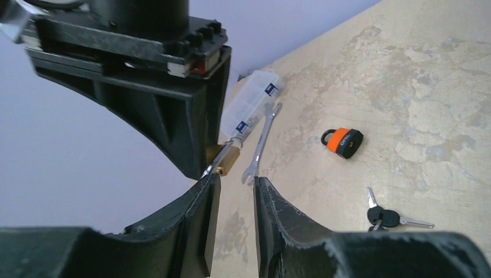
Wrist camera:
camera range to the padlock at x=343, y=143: 37.7cm.
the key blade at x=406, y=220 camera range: 28.3cm.
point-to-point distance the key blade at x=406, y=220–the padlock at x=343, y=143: 13.4cm.
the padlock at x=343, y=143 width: 4.1cm.
